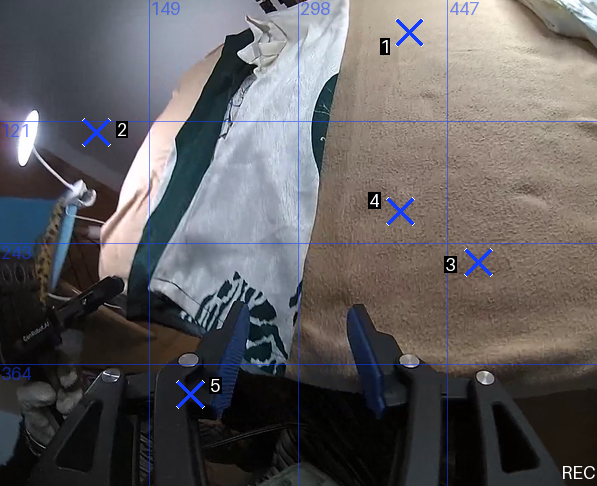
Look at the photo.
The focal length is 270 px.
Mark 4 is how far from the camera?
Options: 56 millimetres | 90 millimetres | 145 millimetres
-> 145 millimetres
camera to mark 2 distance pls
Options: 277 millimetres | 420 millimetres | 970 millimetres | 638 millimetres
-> 970 millimetres
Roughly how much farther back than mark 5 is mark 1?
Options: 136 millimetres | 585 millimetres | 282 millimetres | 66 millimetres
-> 136 millimetres
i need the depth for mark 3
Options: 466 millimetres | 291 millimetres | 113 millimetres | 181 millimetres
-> 113 millimetres
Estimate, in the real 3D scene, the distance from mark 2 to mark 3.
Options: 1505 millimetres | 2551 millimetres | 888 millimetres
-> 1505 millimetres
